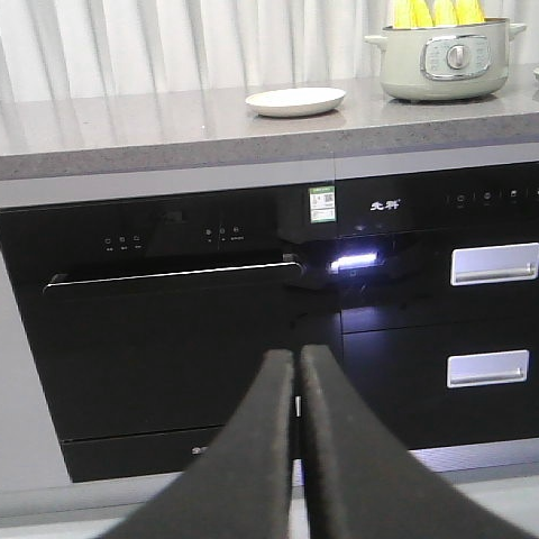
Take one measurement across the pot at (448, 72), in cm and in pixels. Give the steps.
True size ≈ 12.5 cm
Opposite edges: (445, 26), (451, 99)
Size in the image = sqrt((451 - 445)^2 + (99 - 26)^2) = 73 px
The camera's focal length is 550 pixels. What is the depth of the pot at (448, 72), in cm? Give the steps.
Depth = focal length * true size / size in the image = 550 * 12.5 / 73 = 94.2 cm
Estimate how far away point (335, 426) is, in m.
0.084
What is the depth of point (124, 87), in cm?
148.3
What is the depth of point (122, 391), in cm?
108.8
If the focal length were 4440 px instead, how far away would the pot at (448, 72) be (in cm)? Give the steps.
Depth = focal length * true size / size in the image = 4440 * 12.5 / 73 = 760.3 cm
